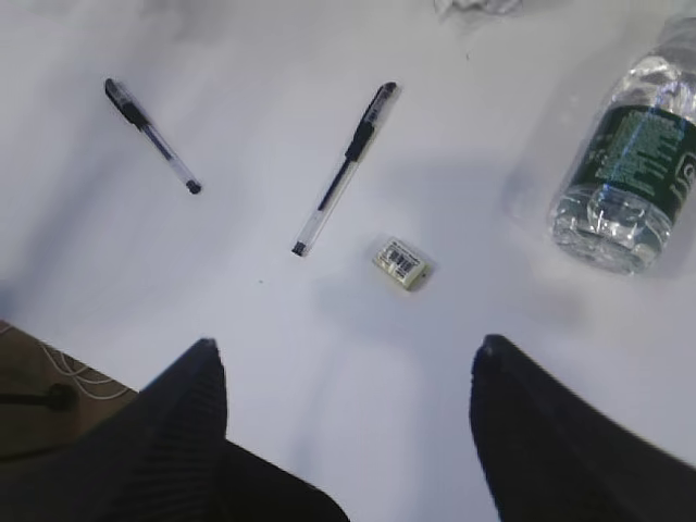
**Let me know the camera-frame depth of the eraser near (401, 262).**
Roughly 359 mm

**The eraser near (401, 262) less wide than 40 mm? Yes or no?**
Yes

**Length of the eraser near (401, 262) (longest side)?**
Roughly 33 mm

